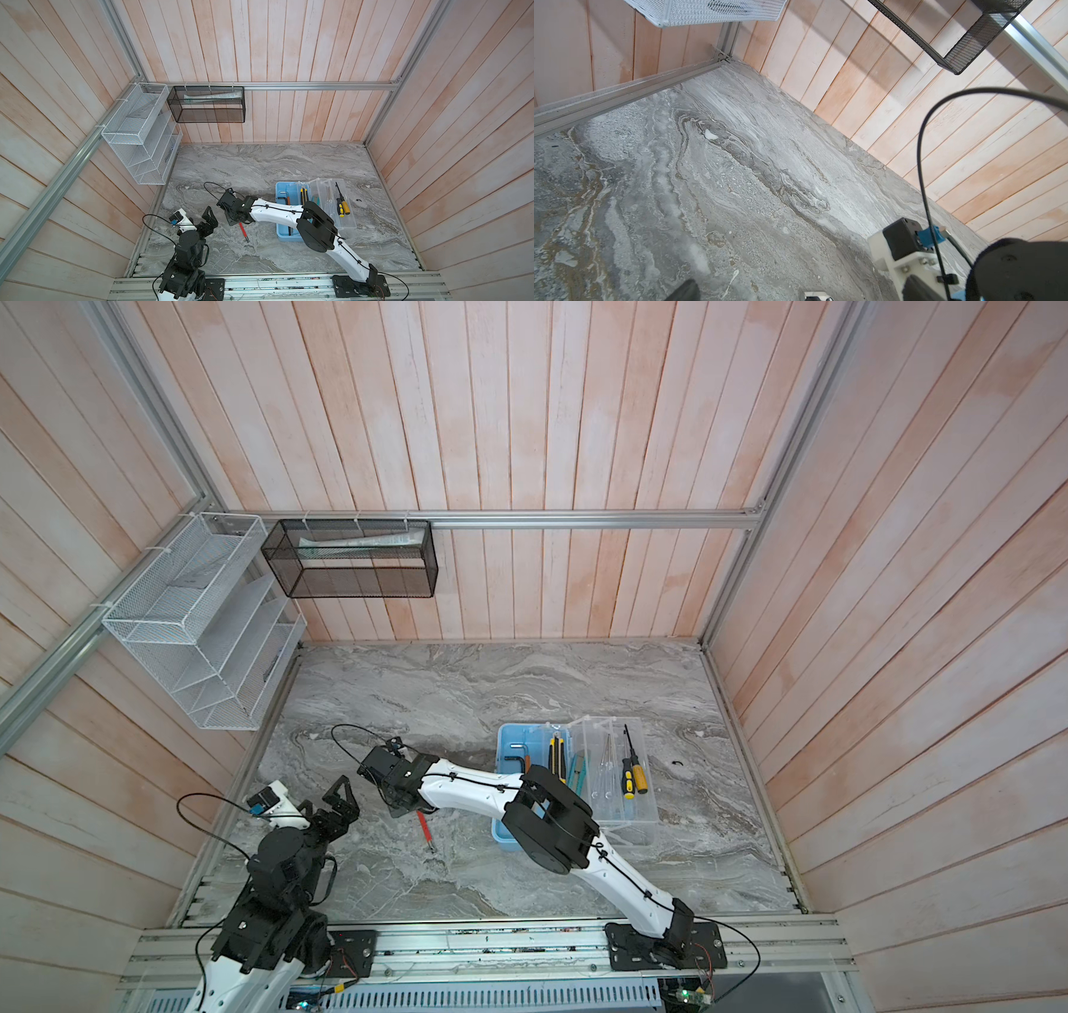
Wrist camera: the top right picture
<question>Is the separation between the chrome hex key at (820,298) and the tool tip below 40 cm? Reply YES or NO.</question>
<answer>YES</answer>
